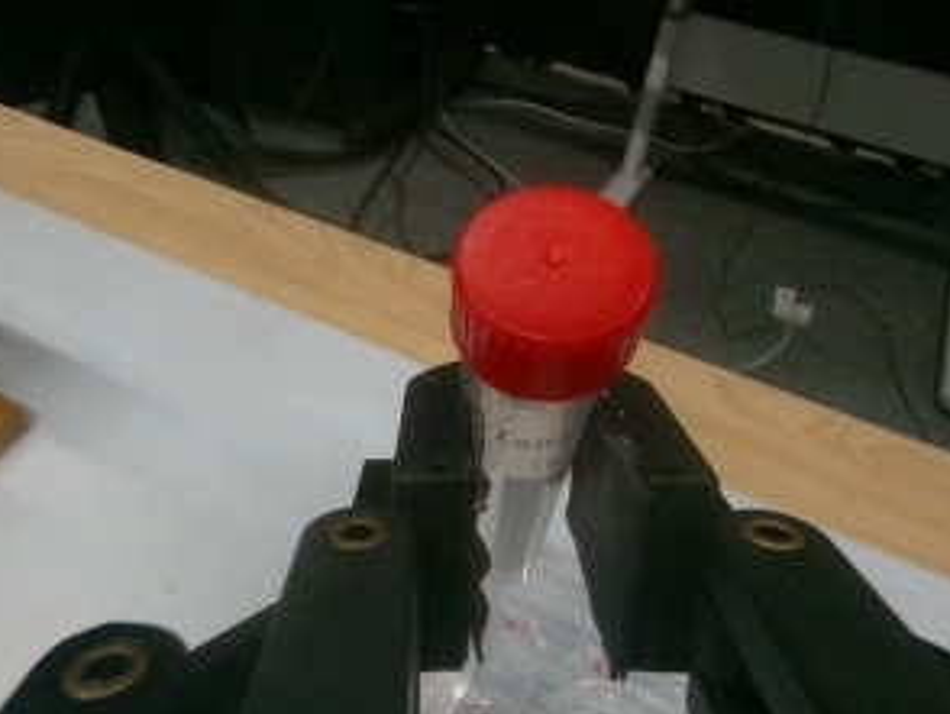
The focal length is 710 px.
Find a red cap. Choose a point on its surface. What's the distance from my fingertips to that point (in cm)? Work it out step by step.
Where the fingertips would meet: pixel (509, 427), depth ≈ 11.2 cm
Red cap: pixel (554, 269), depth ≈ 5.9 cm
Ahead = object depth − fingertip depth = 5.9 − 11.2 = -5.3 cm
Right of the fingertips ≈ -0.1 cm
Down from the fingertips ≈ -1.6 cm
Straight-line distance = √(ahead² + right² + down²) = √((-5.3)² + (-0.1)² + (-1.6)²) = 5.5 cm
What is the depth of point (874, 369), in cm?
127.3
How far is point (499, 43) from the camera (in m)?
2.02
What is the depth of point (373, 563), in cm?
6.5
